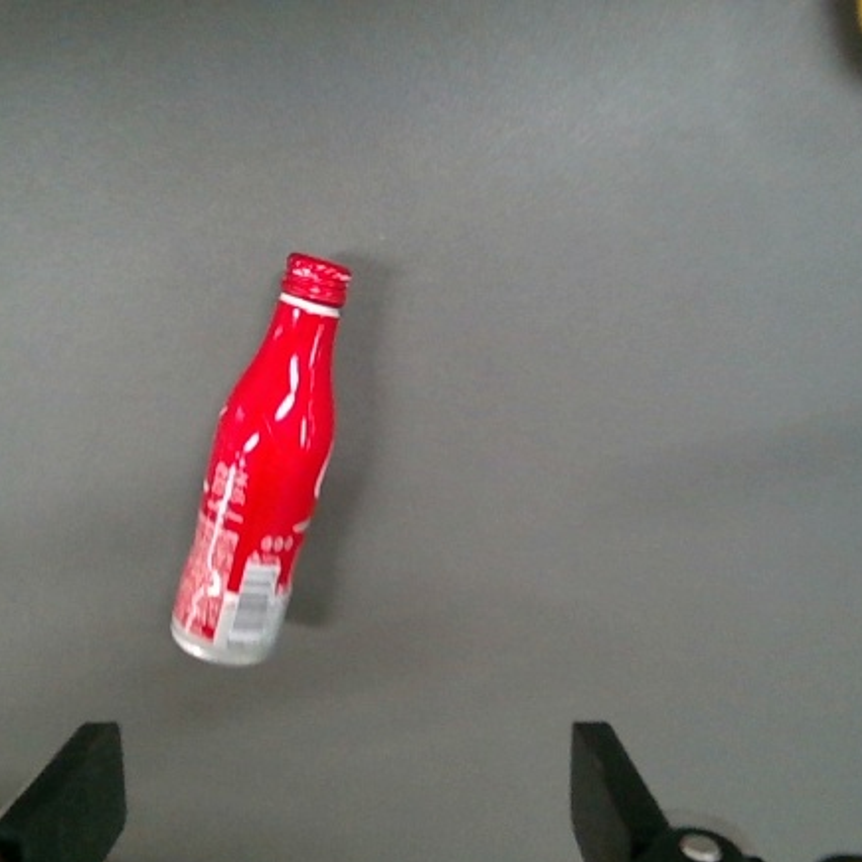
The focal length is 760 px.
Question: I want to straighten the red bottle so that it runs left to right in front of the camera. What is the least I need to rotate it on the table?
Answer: 73 deg

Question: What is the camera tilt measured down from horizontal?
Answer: 79 deg

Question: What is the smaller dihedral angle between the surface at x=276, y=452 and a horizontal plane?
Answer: 13 deg

